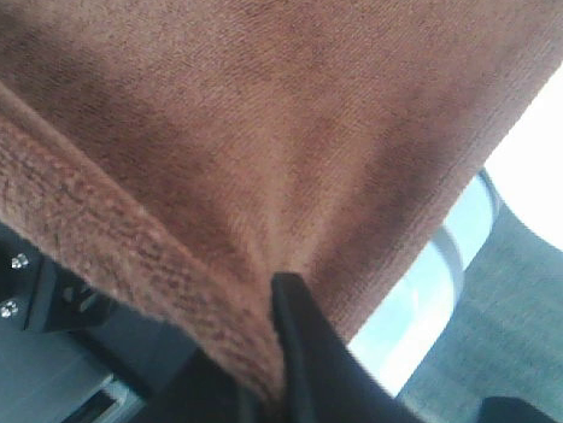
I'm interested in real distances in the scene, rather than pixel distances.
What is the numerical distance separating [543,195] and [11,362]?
36.7 centimetres

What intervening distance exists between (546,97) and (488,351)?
865 mm

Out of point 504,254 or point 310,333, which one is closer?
point 310,333

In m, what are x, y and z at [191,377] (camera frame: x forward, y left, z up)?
(0.082, 0.012, -0.022)

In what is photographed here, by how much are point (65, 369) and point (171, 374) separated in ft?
0.277

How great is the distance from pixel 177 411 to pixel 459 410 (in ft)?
3.578

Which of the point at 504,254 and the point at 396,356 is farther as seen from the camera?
the point at 504,254

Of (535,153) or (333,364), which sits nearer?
(333,364)

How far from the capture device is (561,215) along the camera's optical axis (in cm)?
23.0

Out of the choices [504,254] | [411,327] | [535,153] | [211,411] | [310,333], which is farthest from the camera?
[504,254]

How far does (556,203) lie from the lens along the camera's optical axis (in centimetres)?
22.9

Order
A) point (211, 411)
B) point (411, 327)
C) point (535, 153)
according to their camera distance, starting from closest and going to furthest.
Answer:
point (211, 411)
point (535, 153)
point (411, 327)

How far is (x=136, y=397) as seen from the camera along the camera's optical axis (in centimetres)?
43.2

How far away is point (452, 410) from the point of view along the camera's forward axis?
1.076 meters

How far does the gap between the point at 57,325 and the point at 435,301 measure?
26.3cm

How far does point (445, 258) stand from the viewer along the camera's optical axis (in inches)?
17.61

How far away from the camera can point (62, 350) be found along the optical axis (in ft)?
1.470

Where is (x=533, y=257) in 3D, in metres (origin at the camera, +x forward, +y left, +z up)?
(0.923, -0.374, -0.067)

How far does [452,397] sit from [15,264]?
2.935 feet

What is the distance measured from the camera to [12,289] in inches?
13.87

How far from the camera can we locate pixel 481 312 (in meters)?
0.990

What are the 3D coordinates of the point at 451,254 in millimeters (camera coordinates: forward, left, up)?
(456, -126, -32)

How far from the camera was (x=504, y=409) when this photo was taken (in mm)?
253
